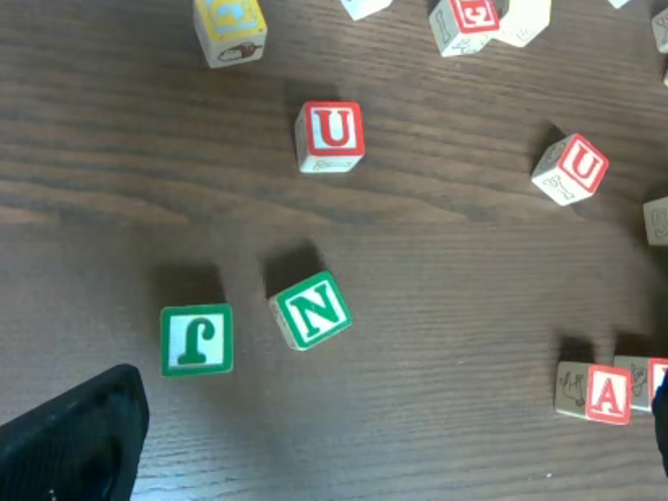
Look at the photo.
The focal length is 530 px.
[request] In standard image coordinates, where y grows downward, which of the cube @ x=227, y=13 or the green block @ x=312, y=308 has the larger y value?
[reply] The green block
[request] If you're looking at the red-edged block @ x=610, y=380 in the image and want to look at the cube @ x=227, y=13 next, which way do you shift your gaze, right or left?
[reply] Left
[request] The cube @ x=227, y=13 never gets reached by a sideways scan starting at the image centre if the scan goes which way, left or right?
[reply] Right
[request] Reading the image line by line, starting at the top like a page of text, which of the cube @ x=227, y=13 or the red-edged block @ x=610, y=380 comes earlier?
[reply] The cube
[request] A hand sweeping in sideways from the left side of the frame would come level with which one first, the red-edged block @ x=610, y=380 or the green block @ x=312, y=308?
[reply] The green block
